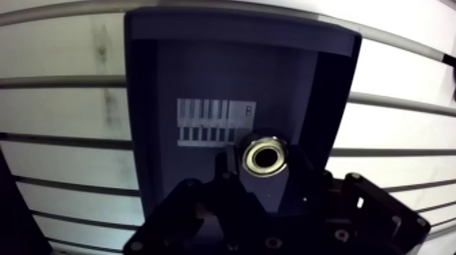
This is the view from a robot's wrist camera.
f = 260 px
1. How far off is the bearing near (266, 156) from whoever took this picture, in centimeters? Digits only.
18.0
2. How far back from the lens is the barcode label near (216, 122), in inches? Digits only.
6.8
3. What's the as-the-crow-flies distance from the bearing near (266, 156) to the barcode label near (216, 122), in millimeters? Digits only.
43
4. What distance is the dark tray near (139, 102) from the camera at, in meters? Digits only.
0.139
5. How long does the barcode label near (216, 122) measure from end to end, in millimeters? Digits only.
50
